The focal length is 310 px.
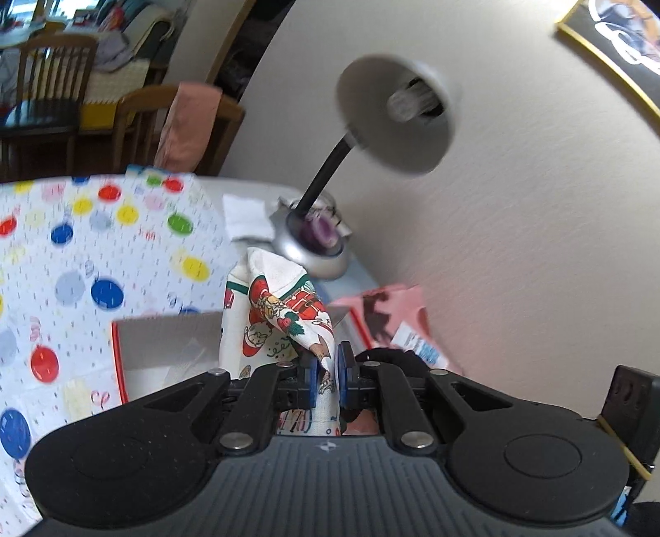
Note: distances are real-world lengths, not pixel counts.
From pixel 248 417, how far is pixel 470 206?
588mm

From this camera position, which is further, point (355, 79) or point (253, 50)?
point (253, 50)

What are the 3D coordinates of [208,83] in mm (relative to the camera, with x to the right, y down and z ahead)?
(-798, -1295, 1678)

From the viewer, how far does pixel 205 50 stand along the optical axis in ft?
4.77

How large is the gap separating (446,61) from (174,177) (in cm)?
60.4

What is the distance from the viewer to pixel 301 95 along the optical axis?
0.77m

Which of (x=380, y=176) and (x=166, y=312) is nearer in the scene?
(x=166, y=312)

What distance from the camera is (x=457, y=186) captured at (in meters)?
0.55

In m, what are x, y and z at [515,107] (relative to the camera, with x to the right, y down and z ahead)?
(0.353, -0.313, 0.432)

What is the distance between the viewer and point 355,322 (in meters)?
0.38

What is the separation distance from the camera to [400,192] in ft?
2.10

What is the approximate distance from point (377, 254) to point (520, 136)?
1.356ft

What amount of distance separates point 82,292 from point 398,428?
0.41 m

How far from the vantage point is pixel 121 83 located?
1.18 metres

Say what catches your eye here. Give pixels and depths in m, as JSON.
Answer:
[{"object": "open red-edged cardboard box", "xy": [165, 343], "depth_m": 0.281}, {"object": "polka-dot tablecloth", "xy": [83, 248], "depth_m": 0.339}]

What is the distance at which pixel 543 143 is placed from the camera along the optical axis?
0.42 meters

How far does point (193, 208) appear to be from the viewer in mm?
510

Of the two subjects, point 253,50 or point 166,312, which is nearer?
point 166,312
